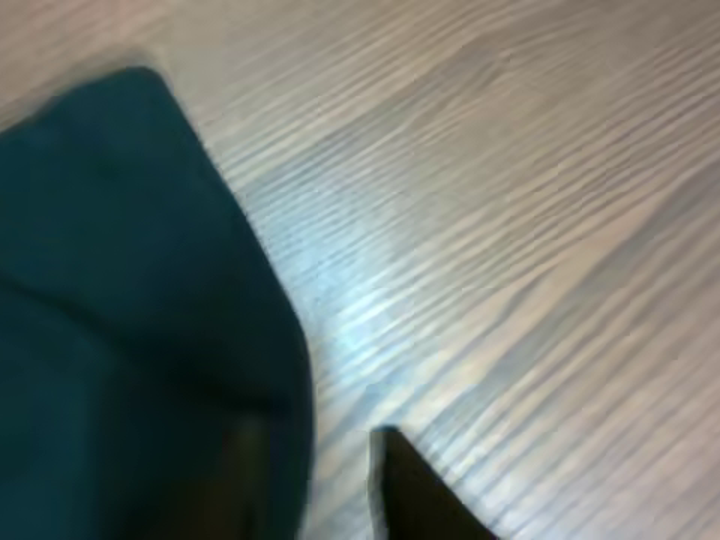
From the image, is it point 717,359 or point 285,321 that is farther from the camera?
point 717,359

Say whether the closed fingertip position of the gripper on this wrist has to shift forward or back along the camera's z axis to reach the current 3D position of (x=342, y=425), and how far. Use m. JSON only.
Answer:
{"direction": "forward", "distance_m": 0.093}

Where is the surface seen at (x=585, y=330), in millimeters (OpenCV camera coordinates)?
(93, 25, 209)

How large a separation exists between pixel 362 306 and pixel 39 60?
16.9 centimetres

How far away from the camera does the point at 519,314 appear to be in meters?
0.206

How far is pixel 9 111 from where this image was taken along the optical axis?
0.187m

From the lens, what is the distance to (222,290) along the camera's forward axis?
0.620 feet

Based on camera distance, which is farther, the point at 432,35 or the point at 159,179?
the point at 432,35

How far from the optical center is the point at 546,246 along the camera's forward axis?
8.35 inches

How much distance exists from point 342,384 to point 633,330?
0.124 metres

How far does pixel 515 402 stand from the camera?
7.86 inches

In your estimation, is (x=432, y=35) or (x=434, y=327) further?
(x=432, y=35)

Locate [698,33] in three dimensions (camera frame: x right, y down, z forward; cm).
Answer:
(15.8, -11.1, 24.0)

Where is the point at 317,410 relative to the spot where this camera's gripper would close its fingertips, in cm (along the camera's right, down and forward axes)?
(-0.8, 2.0, 9.3)

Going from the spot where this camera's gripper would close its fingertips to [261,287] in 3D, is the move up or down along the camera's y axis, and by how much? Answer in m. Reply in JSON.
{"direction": "up", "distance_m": 0.027}

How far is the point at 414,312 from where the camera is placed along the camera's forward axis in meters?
0.199

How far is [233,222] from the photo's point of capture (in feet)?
0.636

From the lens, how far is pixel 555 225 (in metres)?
0.214

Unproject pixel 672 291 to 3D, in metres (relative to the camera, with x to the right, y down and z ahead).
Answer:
(0.133, 0.009, 0.217)

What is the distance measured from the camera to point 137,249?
186 mm

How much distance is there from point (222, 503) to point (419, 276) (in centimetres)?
14.9

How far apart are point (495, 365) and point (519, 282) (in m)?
0.036

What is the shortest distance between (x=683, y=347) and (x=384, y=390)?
12.8 cm

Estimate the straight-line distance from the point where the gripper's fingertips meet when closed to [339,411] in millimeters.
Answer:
96

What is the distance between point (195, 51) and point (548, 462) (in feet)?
0.731
